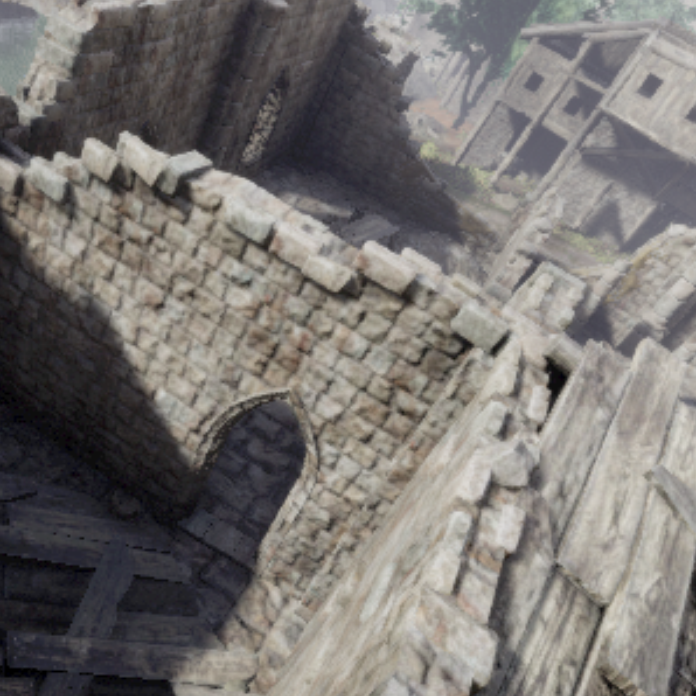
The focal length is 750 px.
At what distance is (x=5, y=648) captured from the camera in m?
10.1

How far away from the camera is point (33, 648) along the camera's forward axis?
33.6 feet

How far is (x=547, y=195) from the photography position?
25944 mm

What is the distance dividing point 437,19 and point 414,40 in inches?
558

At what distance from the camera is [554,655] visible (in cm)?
702

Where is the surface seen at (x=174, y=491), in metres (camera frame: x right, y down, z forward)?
(-3.35, 2.77, 13.72)

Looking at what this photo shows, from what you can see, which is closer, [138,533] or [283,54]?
[138,533]

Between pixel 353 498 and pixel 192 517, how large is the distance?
372 cm

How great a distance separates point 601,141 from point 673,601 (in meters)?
36.5

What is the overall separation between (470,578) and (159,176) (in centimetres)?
729

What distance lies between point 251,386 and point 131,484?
381 centimetres

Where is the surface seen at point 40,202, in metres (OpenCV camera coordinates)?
(-5.09, -2.37, 12.04)

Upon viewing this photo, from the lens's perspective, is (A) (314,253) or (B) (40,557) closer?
(A) (314,253)

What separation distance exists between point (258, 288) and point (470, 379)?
3.40m

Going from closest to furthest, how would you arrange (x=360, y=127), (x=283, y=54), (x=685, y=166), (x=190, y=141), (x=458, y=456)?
(x=458, y=456) < (x=190, y=141) < (x=283, y=54) < (x=360, y=127) < (x=685, y=166)

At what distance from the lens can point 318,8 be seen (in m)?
24.7

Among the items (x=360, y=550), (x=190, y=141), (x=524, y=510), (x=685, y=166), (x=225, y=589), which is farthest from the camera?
(x=685, y=166)

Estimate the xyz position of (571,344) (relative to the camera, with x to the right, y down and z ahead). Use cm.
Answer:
(269, 4, 1001)

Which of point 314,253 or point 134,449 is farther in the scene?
point 134,449

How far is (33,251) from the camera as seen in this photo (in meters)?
12.5

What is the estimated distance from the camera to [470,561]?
6.86 m

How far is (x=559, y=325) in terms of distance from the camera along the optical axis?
11.5 meters

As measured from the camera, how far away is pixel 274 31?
2235 centimetres
